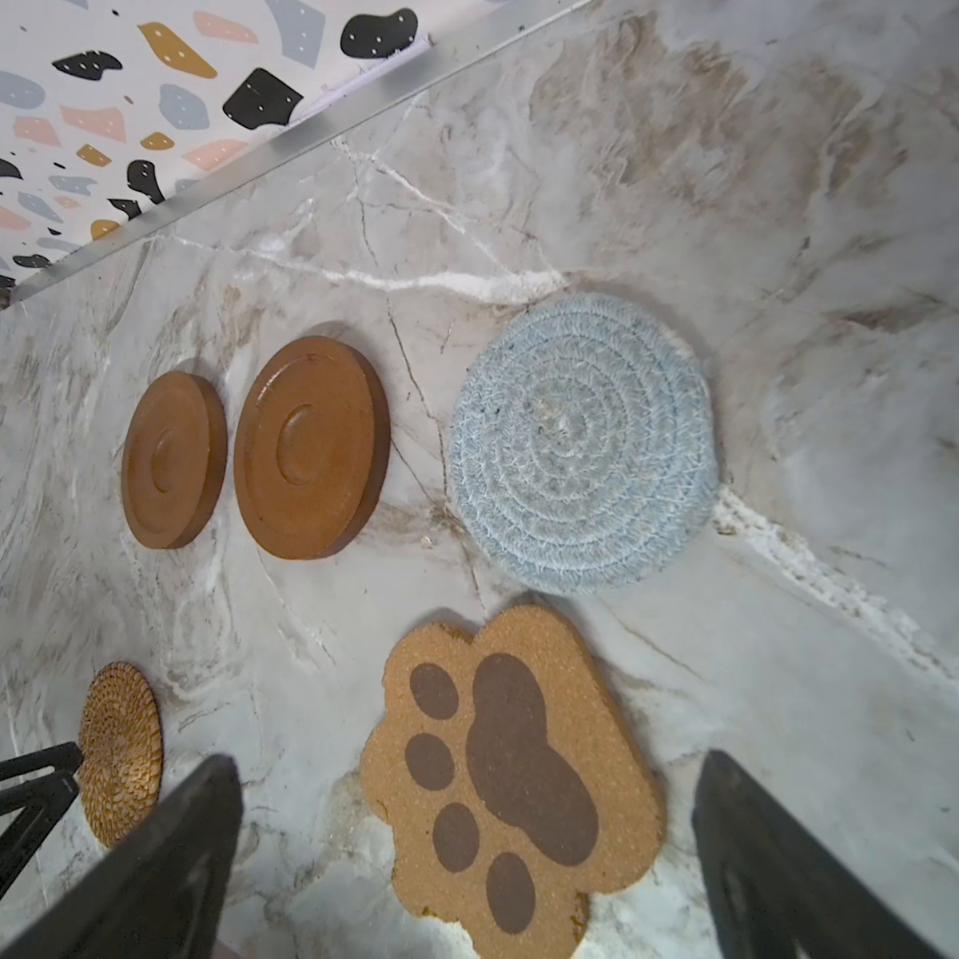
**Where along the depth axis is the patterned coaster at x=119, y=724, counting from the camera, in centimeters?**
The depth is 35.2 cm.

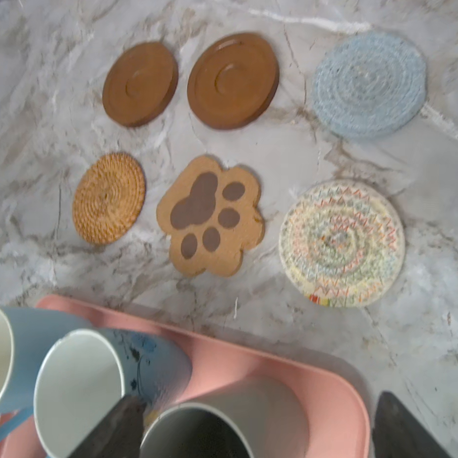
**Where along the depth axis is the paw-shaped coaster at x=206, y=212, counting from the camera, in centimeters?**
The depth is 34.3 cm.

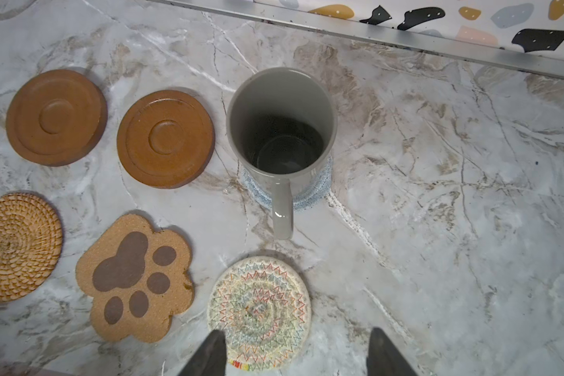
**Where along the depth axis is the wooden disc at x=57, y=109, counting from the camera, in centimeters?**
The depth is 31.4 cm.

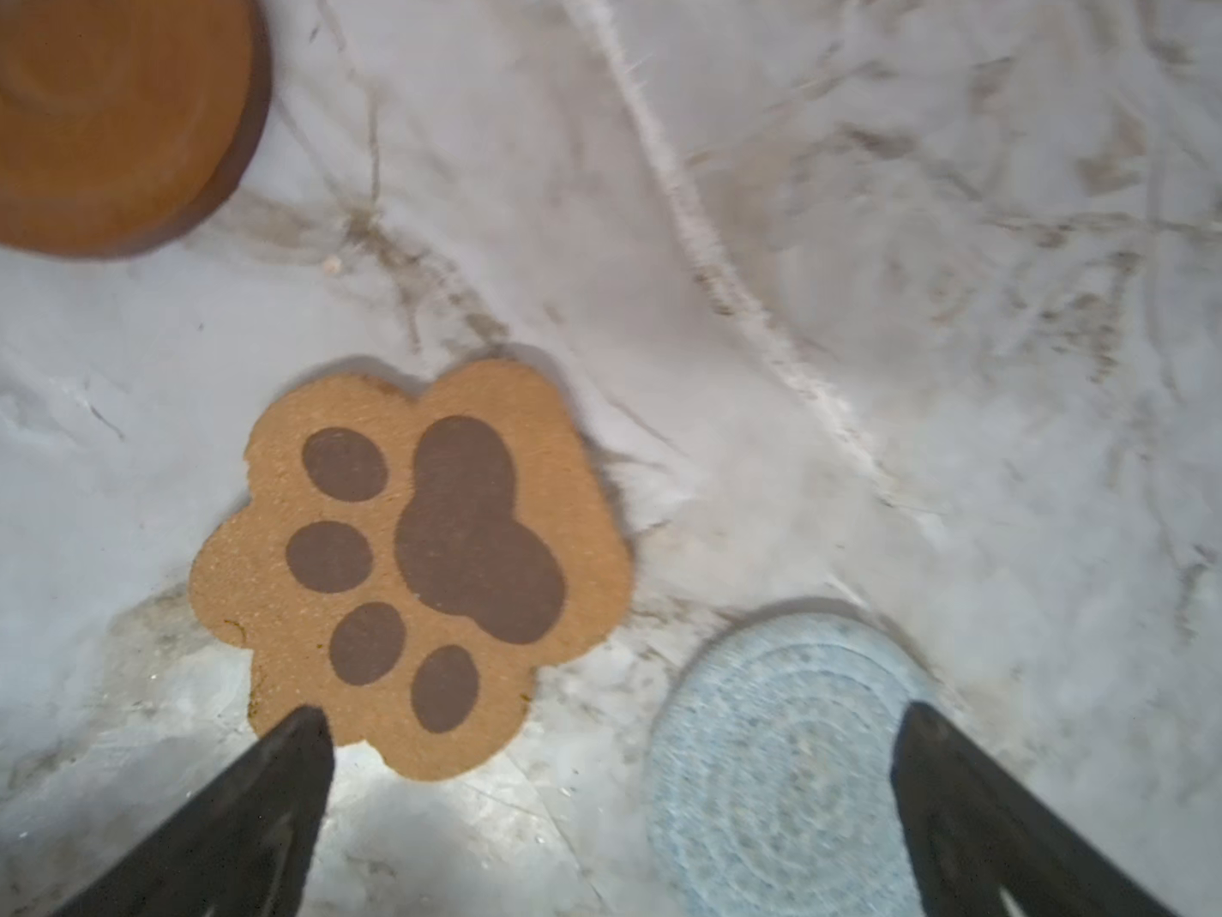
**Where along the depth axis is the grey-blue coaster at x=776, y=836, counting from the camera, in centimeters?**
The depth is 18.8 cm.

